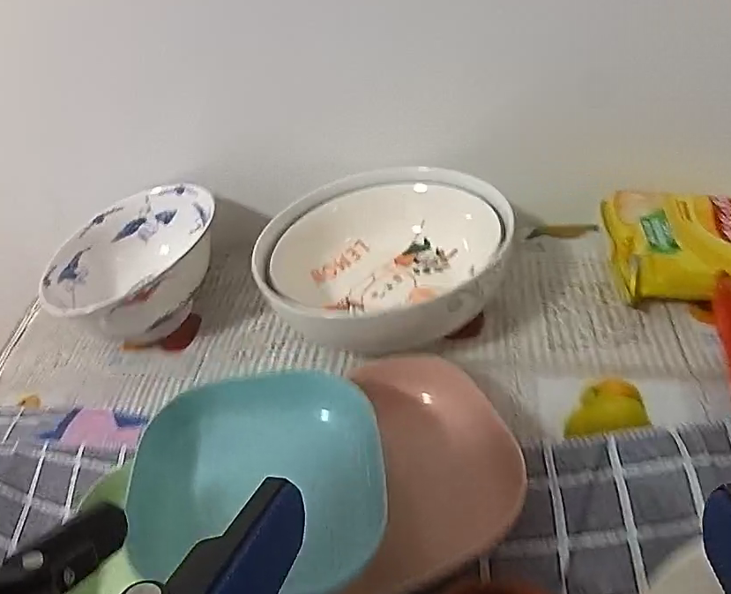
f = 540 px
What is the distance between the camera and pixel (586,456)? ~287 mm.
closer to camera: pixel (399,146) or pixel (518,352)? Pixel (518,352).
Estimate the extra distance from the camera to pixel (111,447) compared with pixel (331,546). ~116 mm.
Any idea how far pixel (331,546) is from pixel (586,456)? ~156 mm.
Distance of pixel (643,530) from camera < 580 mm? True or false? True.
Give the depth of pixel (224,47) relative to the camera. ~440 mm.
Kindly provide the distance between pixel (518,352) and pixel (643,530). ~159 mm.
